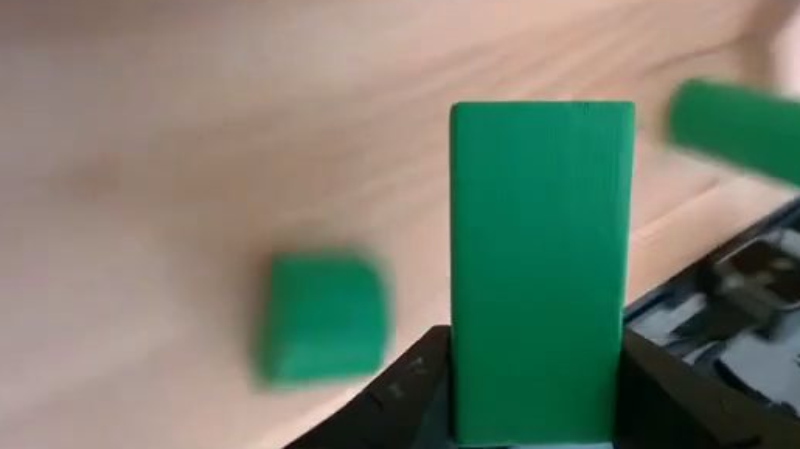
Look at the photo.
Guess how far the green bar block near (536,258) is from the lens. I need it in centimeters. 8.5 cm
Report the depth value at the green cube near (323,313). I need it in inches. 5.2 in
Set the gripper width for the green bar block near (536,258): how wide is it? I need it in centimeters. 2.9 cm
